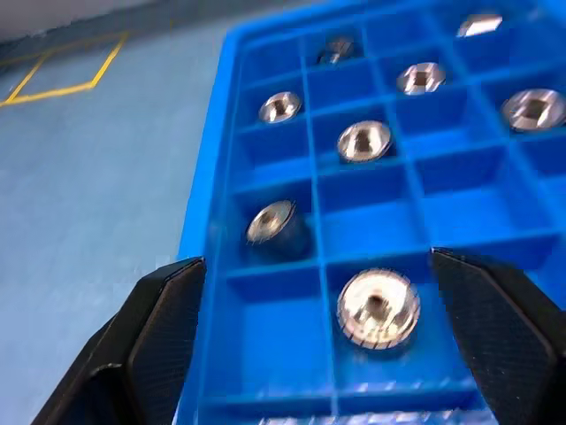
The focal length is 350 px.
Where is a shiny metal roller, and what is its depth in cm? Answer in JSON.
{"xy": [378, 313], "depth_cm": 15.7}
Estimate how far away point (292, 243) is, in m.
0.187
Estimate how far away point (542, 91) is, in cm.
19.3
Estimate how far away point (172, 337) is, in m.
0.077
